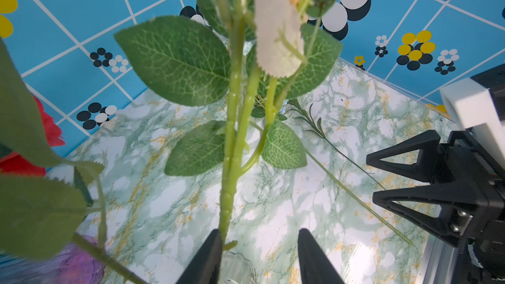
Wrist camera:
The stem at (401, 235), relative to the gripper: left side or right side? right
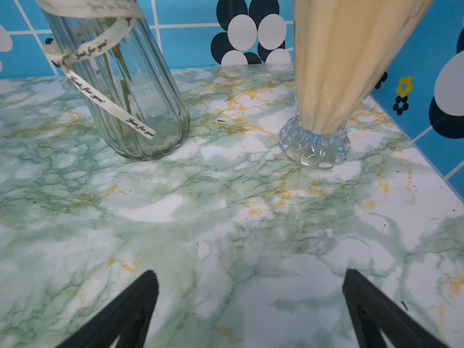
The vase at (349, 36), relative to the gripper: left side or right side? right
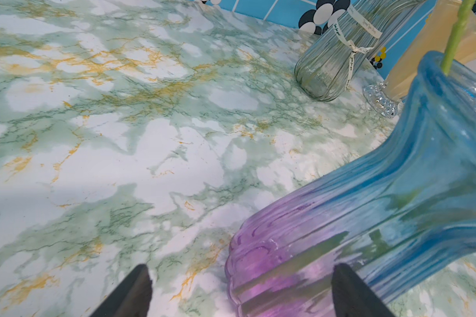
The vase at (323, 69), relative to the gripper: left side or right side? right
